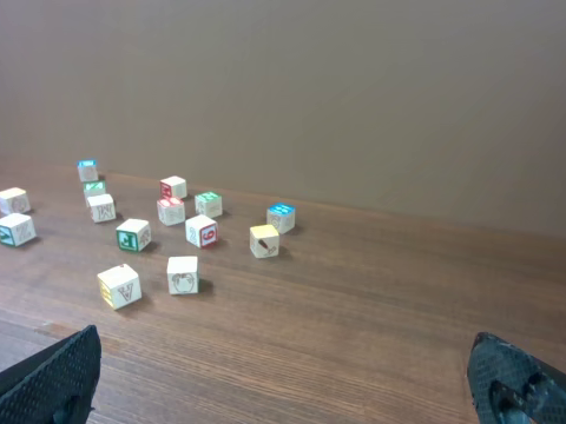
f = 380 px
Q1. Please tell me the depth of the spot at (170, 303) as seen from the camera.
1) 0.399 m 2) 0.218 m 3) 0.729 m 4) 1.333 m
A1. 1) 0.399 m

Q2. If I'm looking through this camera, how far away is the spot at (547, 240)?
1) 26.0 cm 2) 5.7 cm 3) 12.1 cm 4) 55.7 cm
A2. 4) 55.7 cm

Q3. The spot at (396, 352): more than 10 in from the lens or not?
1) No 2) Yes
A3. 2) Yes

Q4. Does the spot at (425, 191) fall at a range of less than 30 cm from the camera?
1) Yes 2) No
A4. 2) No

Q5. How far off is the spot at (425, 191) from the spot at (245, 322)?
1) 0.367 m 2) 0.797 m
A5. 1) 0.367 m

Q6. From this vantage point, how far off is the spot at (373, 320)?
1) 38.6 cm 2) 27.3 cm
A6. 1) 38.6 cm

